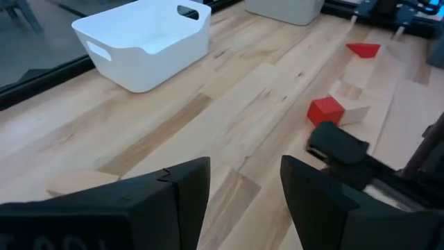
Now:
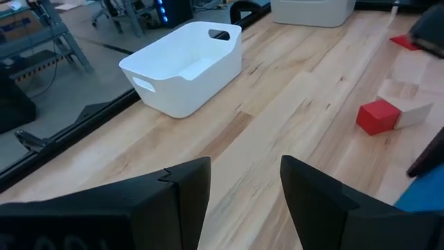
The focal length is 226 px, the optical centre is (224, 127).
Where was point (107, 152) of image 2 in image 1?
[50, 120]
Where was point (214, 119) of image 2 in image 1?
[174, 97]
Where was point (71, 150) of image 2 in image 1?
[4, 113]
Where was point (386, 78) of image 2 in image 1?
[338, 79]
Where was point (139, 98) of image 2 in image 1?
[93, 67]
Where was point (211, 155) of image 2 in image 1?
[167, 133]
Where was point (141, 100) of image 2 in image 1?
[95, 69]
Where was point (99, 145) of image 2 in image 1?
[40, 111]
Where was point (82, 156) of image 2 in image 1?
[17, 121]
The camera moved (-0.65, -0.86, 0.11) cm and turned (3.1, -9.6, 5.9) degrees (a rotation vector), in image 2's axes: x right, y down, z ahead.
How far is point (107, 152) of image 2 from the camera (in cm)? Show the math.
Same point in image 1: (50, 120)
Lens distortion: small
With the camera's turn undone = (50, 120) rotated by (-3.1, 9.6, -5.9) degrees = (104, 147)
Parallax in y = 147 - 152 = -5 px, too small to triangulate
Depth by eye: about 34.8 cm
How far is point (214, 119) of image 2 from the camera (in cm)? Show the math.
Same point in image 1: (174, 97)
Lens distortion: small
With the camera's turn undone = (174, 97) rotated by (-3.1, 9.6, -5.9) degrees = (211, 113)
Parallax in y = 113 - 119 = -6 px, too small to triangulate
Depth by eye: about 36.2 cm
